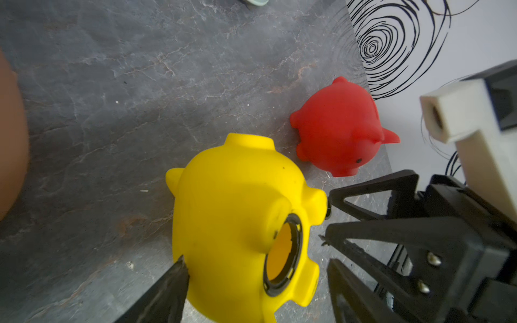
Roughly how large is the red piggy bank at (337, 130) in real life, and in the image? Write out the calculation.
True size ≈ 10.8 cm
Endpoints: (312, 96), (363, 165)
Size in pixels = √((363 − 312)² + (165 − 96)²) = 86 px
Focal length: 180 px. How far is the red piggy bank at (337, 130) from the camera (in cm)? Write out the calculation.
Depth = focal length × true size ÷ size in pixels = 180 × 10.8 ÷ 86 = 22.6 cm
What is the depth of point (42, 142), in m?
0.120
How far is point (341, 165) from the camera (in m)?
0.232
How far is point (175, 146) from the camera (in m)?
0.171
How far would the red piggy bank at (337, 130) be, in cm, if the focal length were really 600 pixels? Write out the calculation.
Depth = focal length × true size ÷ size in pixels = 600 × 10.8 ÷ 86 = 75.3 cm
